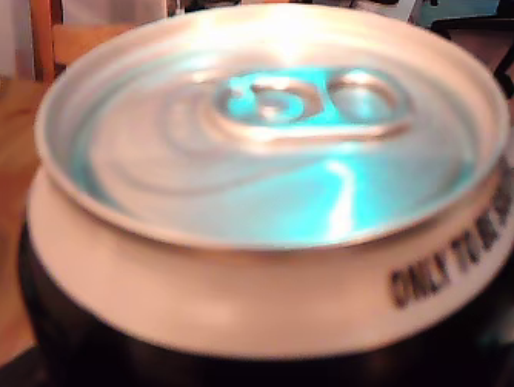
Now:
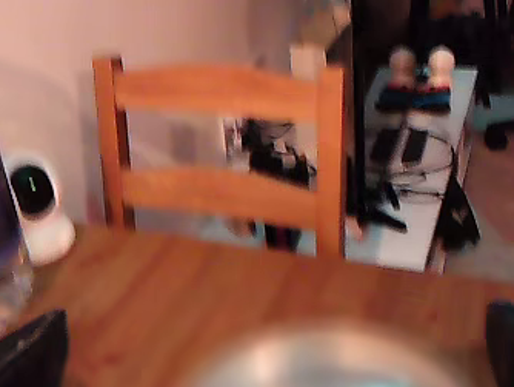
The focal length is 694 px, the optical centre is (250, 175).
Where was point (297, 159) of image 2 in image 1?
hidden
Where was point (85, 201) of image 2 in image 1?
[13, 56]
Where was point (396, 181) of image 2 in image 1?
hidden
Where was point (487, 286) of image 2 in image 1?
hidden
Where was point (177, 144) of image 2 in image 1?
[116, 9]
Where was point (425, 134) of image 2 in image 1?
hidden
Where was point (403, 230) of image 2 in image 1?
hidden
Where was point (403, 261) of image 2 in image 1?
hidden
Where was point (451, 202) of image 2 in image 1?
hidden
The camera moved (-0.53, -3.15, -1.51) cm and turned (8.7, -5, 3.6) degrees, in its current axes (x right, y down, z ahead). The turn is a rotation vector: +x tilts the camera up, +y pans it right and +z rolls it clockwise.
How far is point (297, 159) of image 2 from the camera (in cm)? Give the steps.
In image 1: hidden, so can't triangulate
Depth by eye ≈ 144.3 cm
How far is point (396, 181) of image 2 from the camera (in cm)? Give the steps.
In image 1: hidden, so can't triangulate
Depth by eye ≈ 155.3 cm
